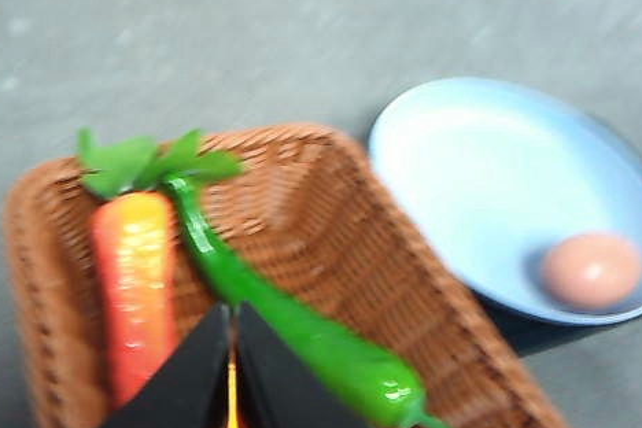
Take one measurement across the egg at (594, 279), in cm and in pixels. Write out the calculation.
Physical size ≈ 4.5 cm
Endpoints: (580, 235), (604, 306)
Apparent size = √((604 − 580)² + (306 − 235)²) = 75 px
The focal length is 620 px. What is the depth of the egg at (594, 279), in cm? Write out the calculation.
Distance = focal length × physical size / apparent size = 620 × 4.5 / 75 = 37.2 cm
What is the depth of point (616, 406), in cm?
34.6
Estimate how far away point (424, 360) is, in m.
0.303
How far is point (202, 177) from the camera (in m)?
0.334
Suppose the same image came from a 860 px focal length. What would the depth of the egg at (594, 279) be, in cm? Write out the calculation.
Distance = focal length × physical size / apparent size = 860 × 4.5 / 75 = 51.6 cm
